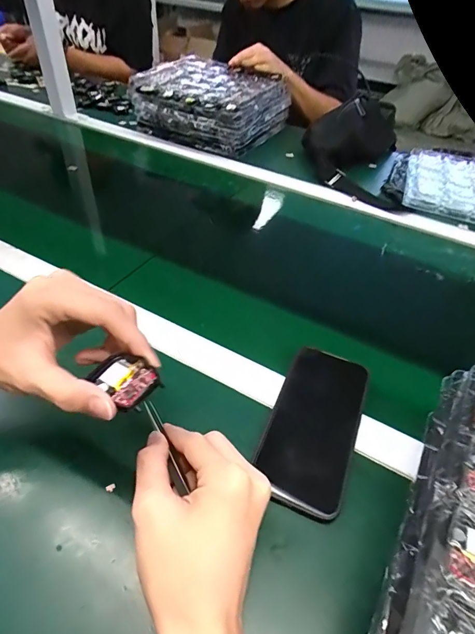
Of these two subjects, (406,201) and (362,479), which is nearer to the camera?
(362,479)

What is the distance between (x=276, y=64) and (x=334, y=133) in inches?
12.35

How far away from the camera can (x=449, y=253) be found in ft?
2.16

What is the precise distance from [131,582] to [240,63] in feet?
3.16

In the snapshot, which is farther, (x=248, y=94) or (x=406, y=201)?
(x=248, y=94)

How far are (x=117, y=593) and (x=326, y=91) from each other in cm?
118.1

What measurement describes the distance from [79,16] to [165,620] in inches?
55.14

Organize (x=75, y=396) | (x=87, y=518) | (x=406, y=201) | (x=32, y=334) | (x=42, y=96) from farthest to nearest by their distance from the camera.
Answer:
(x=42, y=96), (x=406, y=201), (x=87, y=518), (x=32, y=334), (x=75, y=396)

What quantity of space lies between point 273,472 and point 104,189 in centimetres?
96.1

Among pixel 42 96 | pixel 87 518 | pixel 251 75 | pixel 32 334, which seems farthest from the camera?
pixel 42 96

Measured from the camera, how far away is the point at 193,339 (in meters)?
0.43

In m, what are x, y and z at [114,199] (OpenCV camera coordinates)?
(-0.346, -0.331, 1.071)

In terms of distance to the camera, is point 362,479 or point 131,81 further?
point 131,81

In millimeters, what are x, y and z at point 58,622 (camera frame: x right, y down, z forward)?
(-119, 203, 252)

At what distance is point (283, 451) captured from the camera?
1.074 feet

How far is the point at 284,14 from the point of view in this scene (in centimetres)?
98.1

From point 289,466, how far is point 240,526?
3.85 inches

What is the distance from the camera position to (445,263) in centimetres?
66.6

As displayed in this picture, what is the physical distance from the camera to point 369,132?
786 millimetres

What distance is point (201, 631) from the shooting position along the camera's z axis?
206mm

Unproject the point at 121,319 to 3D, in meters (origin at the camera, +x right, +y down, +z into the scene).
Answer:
(-0.079, 0.002, 0.258)

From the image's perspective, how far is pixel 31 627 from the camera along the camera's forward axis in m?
0.25

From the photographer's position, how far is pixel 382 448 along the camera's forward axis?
0.35 metres
